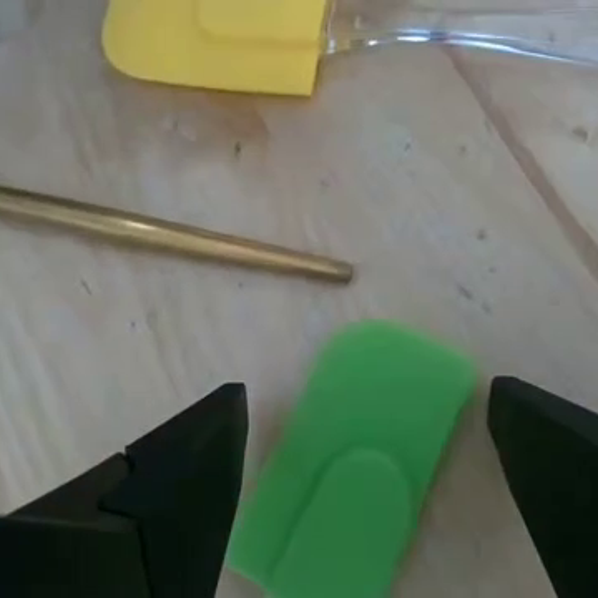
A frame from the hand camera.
Centering the claw on the gold spoon means moving it 5.5 cm left and 3.0 cm up.
Along the tool axis, the gold spoon sits beyond the tool tip by 2.6 cm.
